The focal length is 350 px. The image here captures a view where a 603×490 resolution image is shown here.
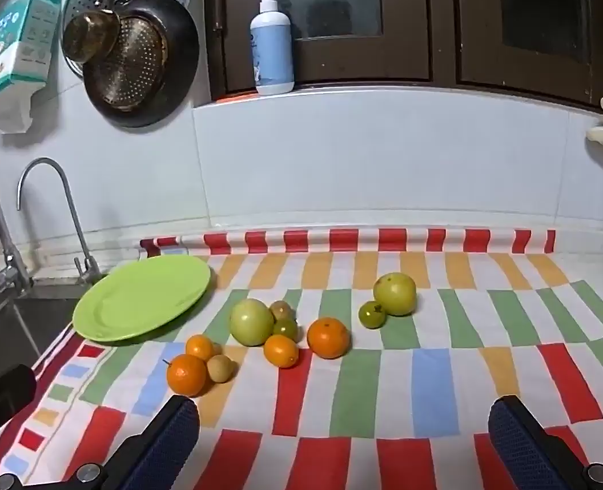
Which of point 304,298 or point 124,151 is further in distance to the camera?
point 124,151

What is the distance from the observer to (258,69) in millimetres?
485

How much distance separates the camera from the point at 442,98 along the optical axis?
1.472 feet

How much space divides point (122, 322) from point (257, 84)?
39.0 cm

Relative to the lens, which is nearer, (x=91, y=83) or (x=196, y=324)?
(x=196, y=324)

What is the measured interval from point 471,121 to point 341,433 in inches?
17.68

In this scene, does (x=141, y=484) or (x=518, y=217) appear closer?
(x=141, y=484)

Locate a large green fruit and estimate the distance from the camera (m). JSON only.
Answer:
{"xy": [252, 322], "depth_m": 0.353}

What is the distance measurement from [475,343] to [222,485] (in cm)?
28.1

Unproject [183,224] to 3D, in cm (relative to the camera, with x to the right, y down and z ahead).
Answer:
(-21.1, -4.0, 60.3)

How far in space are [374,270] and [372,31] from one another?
38.6 centimetres

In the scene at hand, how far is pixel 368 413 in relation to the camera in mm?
266

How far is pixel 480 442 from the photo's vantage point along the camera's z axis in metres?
0.22

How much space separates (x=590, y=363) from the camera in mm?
261

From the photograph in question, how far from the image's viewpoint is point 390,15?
465 millimetres

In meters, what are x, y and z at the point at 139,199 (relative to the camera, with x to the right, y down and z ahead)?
(-0.299, -0.091, 0.596)

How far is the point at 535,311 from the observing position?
35.5 centimetres

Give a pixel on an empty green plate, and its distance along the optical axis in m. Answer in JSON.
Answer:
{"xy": [143, 306], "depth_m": 0.458}

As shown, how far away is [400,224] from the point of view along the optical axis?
528mm
